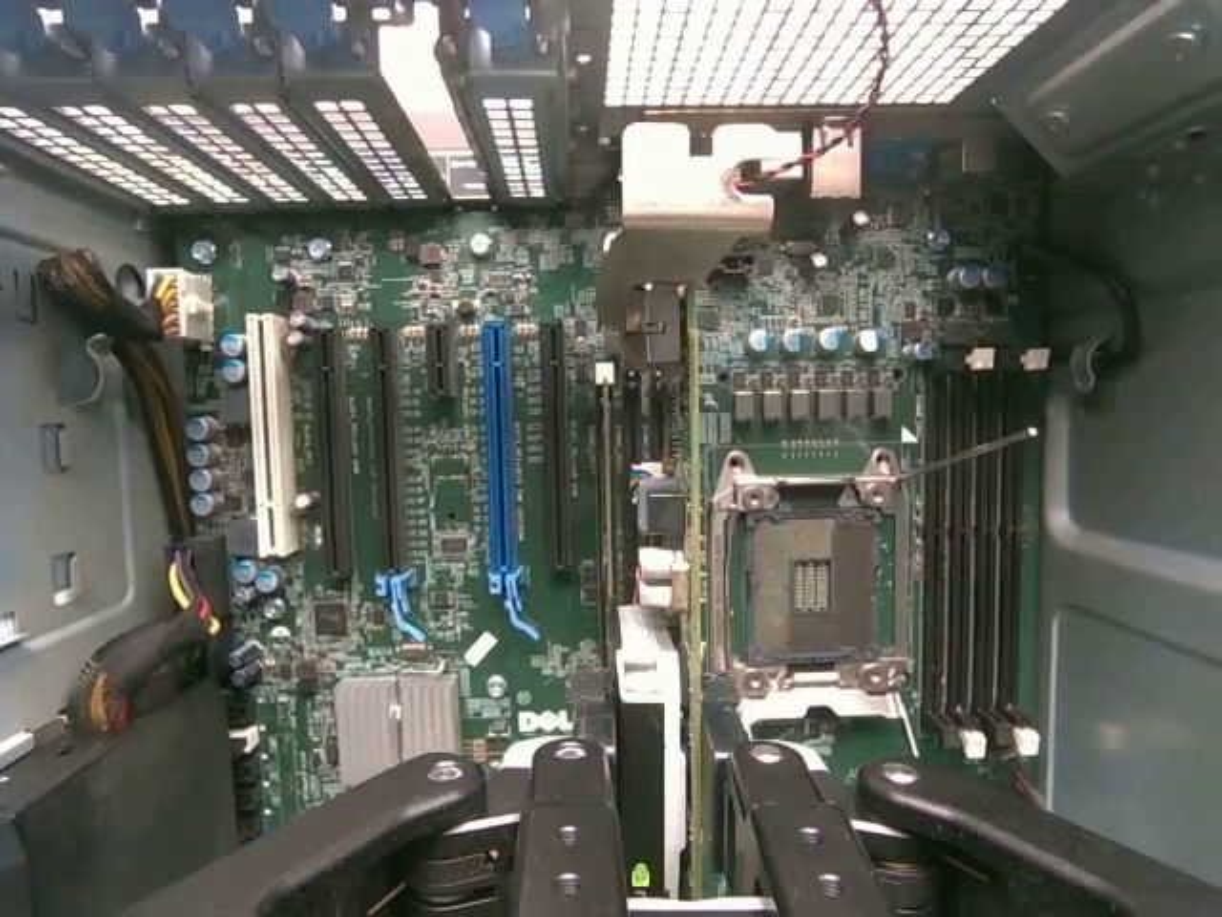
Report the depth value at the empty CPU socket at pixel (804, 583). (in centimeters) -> That's 28.6 cm.
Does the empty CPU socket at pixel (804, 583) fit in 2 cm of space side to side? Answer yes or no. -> No.
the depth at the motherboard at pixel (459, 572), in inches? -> 11.1 in from the camera.
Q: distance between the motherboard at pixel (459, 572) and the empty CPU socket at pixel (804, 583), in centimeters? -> About 13.1 cm.
